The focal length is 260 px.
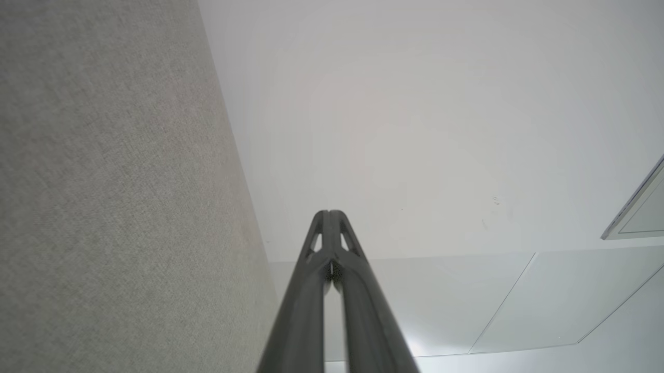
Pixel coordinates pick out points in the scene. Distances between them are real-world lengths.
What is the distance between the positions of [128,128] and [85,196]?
0.058 meters

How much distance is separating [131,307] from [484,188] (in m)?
0.618

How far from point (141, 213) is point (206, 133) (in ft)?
0.443

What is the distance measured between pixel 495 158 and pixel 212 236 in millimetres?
532

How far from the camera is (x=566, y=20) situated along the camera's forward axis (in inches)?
15.44

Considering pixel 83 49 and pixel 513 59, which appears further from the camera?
pixel 513 59

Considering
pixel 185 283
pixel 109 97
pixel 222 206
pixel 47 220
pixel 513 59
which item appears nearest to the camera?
pixel 47 220

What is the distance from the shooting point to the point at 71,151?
0.138 metres

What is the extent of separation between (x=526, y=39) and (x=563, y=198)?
0.387 metres

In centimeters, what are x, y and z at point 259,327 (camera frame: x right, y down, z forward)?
(-13.0, 27.9, 47.0)

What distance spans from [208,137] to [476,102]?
447mm

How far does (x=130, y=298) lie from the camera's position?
6.87 inches

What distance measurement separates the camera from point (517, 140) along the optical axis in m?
0.490

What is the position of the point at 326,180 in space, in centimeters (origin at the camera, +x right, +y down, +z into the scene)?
(-0.8, 0.5, 56.2)

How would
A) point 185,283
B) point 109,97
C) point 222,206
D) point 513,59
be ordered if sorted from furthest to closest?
point 513,59 → point 222,206 → point 185,283 → point 109,97

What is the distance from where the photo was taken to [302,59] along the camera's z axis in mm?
437

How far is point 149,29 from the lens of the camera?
0.207 meters

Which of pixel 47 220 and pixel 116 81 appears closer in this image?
pixel 47 220

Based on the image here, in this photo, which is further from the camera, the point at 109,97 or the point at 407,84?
the point at 407,84

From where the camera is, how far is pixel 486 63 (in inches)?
16.71

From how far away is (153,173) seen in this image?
0.666 feet

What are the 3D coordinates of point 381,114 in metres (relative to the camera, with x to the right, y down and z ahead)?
(0.099, -0.121, 0.483)

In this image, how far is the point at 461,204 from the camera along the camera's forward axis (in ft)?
1.908
